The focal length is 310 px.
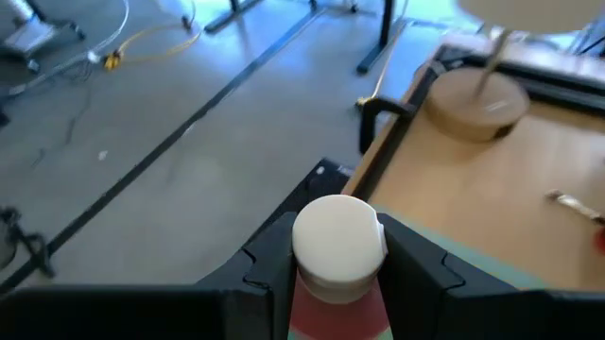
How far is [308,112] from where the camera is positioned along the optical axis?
5.893 feet

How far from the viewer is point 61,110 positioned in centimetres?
194.1

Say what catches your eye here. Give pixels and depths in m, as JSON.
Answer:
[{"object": "white cap", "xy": [337, 240], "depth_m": 0.084}]

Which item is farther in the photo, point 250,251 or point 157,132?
point 157,132

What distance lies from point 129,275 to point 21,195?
0.824 m

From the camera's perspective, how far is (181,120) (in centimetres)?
181.7

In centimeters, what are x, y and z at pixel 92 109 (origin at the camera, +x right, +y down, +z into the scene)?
(-135.8, -40.7, 193.0)

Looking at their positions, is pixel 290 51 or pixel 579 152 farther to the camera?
pixel 290 51

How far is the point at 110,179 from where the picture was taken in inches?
61.34

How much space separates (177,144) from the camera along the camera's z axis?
1689mm

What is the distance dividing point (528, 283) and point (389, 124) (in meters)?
0.279

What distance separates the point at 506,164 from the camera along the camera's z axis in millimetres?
429

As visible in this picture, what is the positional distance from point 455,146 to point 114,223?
147.2 cm

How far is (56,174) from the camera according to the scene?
5.254 ft

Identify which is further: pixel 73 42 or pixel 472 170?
pixel 73 42

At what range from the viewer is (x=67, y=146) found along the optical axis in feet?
5.680

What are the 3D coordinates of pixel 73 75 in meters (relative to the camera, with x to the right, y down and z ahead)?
(-1.681, -0.709, 2.191)

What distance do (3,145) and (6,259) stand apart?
3.054 feet
